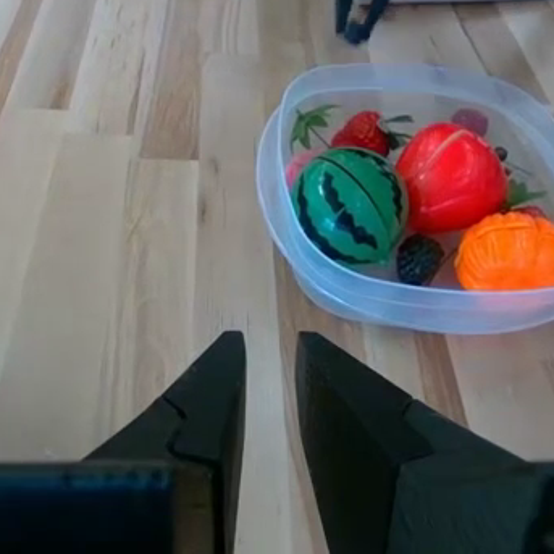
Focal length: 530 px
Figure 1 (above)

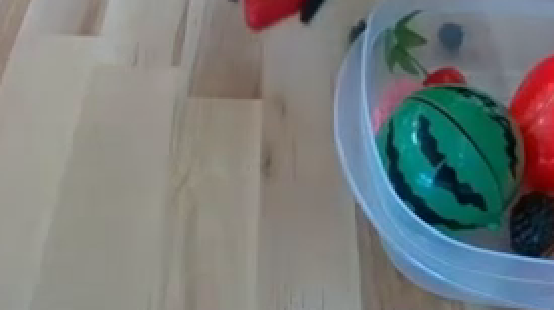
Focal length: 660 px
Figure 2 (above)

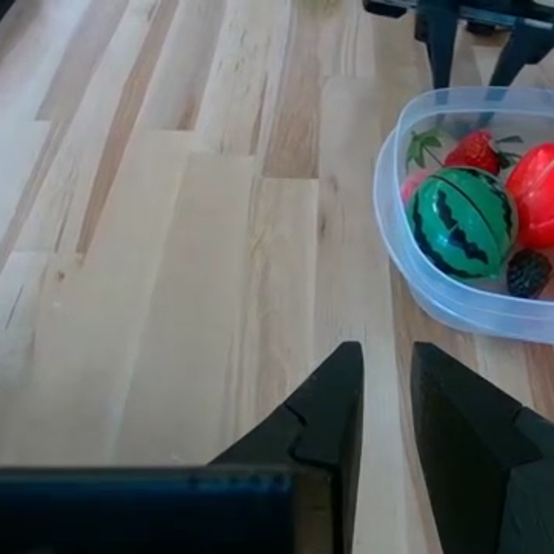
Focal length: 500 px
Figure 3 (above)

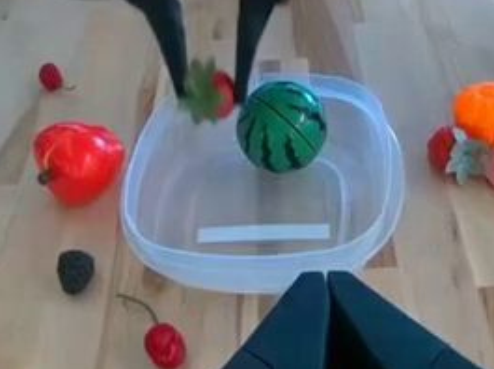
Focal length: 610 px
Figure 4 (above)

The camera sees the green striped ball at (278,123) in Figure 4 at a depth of 38.6 cm.
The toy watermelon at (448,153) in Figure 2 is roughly 5.1 cm across.
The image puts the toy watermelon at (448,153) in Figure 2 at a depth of 23.9 cm.
